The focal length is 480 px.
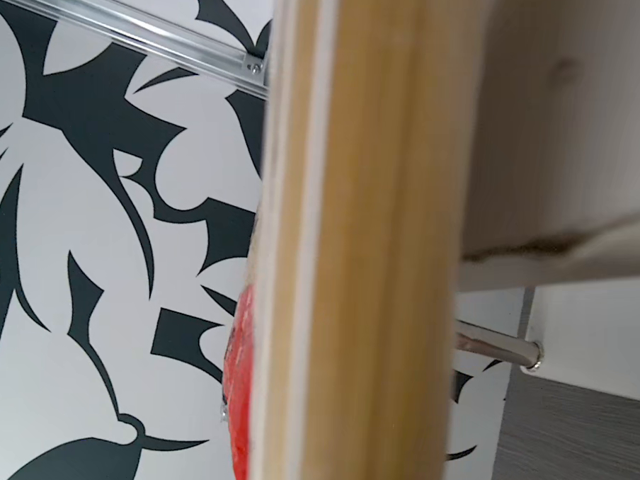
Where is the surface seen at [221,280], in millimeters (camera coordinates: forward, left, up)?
(628, 131, -53)

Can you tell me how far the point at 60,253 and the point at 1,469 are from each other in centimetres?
24.5

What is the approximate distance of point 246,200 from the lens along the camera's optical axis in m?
0.653

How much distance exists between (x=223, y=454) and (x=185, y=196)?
317 millimetres

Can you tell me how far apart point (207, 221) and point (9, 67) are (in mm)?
290

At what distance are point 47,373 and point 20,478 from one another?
0.385ft

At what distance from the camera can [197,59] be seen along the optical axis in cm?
65.6

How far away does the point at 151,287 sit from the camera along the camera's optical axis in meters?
0.606

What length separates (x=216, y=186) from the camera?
0.648 m

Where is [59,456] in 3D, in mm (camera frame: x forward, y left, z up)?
(550, 311, -243)

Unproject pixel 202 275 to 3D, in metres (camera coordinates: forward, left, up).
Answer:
(0.623, 0.154, -0.046)

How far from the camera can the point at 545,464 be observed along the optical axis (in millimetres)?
505

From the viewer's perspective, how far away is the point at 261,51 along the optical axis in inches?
25.32

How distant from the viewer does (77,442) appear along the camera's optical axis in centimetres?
55.7

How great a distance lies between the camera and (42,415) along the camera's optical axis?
55.4 centimetres

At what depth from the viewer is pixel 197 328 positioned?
61.0 centimetres

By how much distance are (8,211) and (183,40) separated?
0.957 feet

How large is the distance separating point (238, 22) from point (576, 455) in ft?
1.945

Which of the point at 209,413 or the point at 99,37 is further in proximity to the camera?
the point at 99,37
